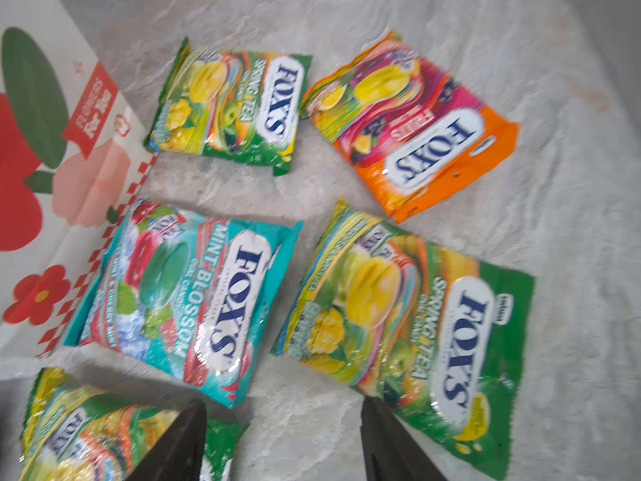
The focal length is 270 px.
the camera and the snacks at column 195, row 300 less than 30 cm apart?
Yes.
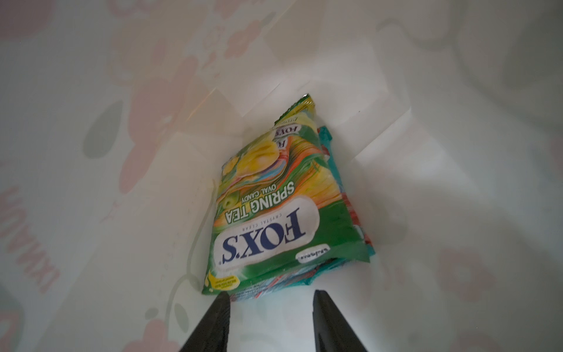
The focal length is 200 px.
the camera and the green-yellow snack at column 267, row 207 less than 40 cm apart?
Yes.
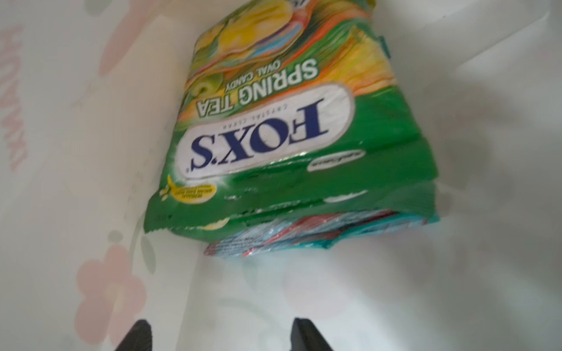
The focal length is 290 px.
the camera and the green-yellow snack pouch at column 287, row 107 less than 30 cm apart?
Yes.
